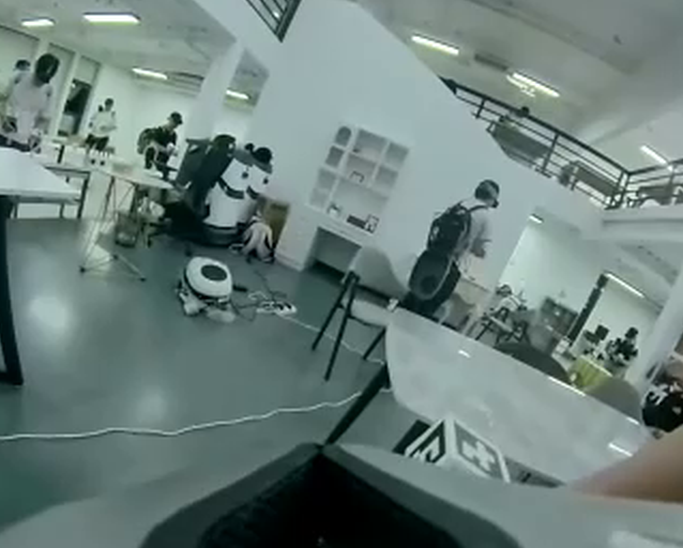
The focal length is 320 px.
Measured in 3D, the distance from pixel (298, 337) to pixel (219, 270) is 2 ft.
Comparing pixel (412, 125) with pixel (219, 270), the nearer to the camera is pixel (219, 270).
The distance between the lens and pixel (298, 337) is 7 ft.
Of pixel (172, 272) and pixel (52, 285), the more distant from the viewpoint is pixel (172, 272).
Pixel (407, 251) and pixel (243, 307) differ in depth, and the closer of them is pixel (243, 307).
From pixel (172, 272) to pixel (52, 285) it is 3 ft.
